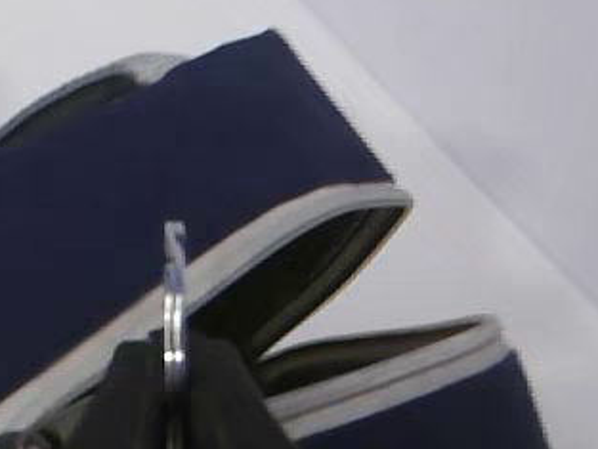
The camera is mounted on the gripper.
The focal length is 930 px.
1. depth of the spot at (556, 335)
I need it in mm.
The depth is 509 mm.
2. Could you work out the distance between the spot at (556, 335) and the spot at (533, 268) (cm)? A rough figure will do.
Around 4 cm.
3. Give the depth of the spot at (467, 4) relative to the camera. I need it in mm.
499 mm, roughly.
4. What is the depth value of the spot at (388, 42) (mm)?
I'd say 552 mm.
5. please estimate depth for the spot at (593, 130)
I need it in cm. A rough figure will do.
It's about 48 cm away.
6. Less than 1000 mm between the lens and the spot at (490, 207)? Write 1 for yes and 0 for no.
1
